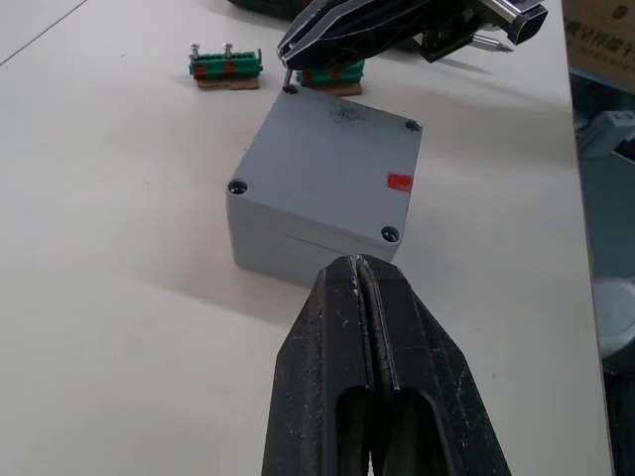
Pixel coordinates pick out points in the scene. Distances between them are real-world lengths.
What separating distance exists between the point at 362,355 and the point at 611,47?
5.096 ft

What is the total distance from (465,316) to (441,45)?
0.136 meters

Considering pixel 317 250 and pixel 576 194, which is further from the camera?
pixel 576 194

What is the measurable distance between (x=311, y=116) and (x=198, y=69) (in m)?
0.122

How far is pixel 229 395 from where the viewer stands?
0.534 ft

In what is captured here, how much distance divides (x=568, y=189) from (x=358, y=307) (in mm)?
255

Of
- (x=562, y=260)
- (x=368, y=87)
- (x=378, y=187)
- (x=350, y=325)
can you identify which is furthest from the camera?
(x=368, y=87)

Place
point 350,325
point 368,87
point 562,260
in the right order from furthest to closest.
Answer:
1. point 368,87
2. point 562,260
3. point 350,325

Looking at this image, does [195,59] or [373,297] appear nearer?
[373,297]

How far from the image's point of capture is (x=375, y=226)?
5.92 inches

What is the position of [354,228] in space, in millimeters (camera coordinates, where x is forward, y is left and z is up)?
(148, -13, 3)

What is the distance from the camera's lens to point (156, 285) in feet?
0.604

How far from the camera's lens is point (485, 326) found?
19.8cm

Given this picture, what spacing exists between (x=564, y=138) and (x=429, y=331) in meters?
0.296

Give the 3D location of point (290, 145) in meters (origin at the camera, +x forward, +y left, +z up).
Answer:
(0.167, 0.012, 0.039)

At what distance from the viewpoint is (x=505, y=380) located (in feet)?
0.602

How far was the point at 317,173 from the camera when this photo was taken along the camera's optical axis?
0.160 meters

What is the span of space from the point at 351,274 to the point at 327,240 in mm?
75

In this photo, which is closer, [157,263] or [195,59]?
[157,263]

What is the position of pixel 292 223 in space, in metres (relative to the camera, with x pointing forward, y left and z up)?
(0.153, 0.011, 0.005)

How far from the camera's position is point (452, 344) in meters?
0.066

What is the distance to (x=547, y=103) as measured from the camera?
31.5 centimetres

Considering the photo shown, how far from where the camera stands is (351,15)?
6.48 inches
